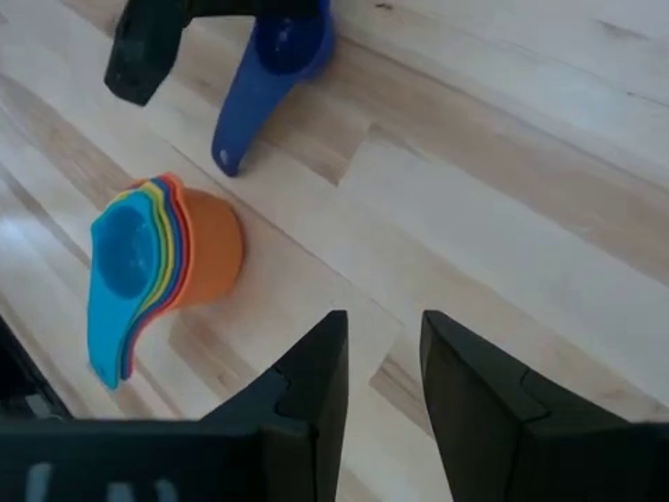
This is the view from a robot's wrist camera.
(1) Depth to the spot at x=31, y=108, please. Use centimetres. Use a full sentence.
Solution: From the lens, the spot at x=31, y=108 is about 46.1 cm away.
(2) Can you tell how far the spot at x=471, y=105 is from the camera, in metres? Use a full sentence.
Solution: Looking through the camera, the spot at x=471, y=105 is about 0.234 m away.
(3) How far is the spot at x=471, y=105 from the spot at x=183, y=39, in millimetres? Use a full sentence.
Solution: A string stretched from the spot at x=471, y=105 to the spot at x=183, y=39 would measure 232 mm.
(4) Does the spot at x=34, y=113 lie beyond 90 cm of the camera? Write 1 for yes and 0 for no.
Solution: 0
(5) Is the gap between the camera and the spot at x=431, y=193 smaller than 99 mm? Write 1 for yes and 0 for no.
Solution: 0
